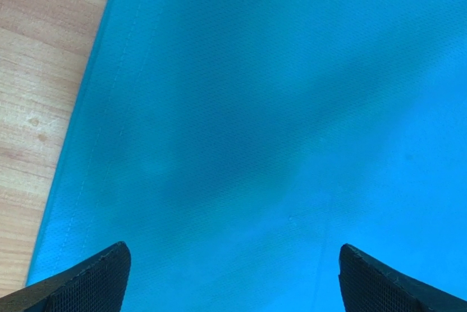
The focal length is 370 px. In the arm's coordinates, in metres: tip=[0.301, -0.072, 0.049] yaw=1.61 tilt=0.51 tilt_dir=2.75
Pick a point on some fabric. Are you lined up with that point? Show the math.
Fabric: pixel (296, 127)
Where the gripper would land: (215, 210)
Gap right in the picture ≈ 0.041 m
Gap up in the picture ≈ 0.040 m
Picture right, in the arm's axes = (cos(yaw), sin(yaw)) = (cos(1.61), sin(1.61)) = (-0.039, 0.999)
Picture up, in the arm's axes = (-sin(yaw), cos(yaw)) = (-0.999, -0.039)
Move = gap right × picture right + gap up × picture up = 0.041 × (-0.039, 0.999) + 0.040 × (-0.999, -0.039) = (-0.042, 0.039) m
Goal = tip + move = (0.301, -0.072) + (-0.042, 0.039) = (0.259, -0.033) m
Length of the move = √((-0.042)² + 0.039²) = 0.057 m
Lined up (within 0.02 m)? 0.057 ≥ 0.02, so no
